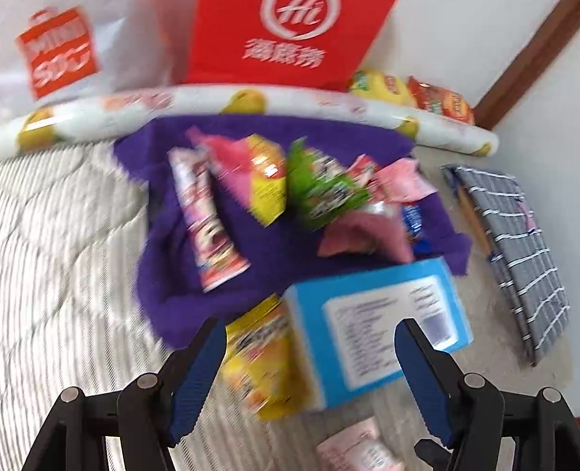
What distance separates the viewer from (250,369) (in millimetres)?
171

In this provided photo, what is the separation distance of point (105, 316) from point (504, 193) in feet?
2.007

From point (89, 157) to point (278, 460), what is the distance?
35.0 centimetres

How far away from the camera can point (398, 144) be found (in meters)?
0.372

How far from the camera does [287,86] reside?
35.3 cm

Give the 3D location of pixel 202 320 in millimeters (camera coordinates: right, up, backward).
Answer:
(-62, -59, -192)

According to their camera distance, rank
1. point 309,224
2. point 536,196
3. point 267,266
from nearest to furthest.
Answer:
point 267,266 < point 309,224 < point 536,196

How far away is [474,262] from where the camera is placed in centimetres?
35.3

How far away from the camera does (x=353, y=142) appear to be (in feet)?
1.192

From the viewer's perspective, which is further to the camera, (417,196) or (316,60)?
(316,60)

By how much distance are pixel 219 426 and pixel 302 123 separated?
0.325m

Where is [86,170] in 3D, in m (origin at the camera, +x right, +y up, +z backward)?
(-0.222, 0.072, -0.254)

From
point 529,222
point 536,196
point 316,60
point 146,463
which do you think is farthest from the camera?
point 536,196

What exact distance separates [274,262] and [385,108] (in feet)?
0.915

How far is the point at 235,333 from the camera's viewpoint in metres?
0.198

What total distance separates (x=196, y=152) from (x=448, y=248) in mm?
292

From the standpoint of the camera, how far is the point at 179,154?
23.9 centimetres

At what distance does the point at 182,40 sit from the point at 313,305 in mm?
351

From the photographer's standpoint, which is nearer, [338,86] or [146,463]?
[146,463]

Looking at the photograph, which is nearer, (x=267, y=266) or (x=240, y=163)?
(x=240, y=163)

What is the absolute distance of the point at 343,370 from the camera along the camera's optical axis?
0.565 feet

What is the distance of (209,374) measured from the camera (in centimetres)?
9.2

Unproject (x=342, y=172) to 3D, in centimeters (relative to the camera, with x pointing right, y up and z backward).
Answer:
(4.3, 5.3, -23.7)
